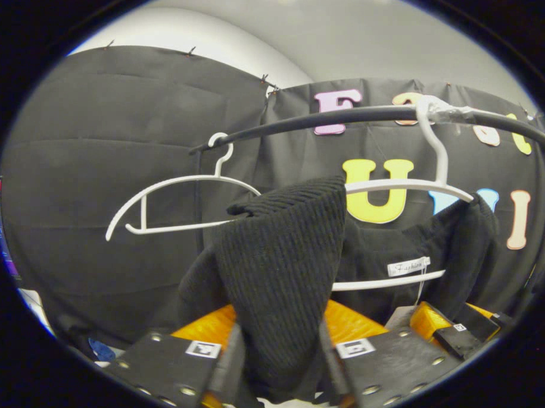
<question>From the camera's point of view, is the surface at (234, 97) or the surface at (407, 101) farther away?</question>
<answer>the surface at (234, 97)</answer>
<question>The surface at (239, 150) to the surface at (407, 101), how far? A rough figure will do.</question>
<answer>99 centimeters</answer>
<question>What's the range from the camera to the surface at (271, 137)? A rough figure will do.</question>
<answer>106 centimeters</answer>
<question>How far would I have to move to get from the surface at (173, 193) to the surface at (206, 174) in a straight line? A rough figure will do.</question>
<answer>21 centimeters</answer>
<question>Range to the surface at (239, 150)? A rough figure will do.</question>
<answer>103 centimeters</answer>
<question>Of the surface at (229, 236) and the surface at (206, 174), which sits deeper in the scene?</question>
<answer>the surface at (206, 174)</answer>
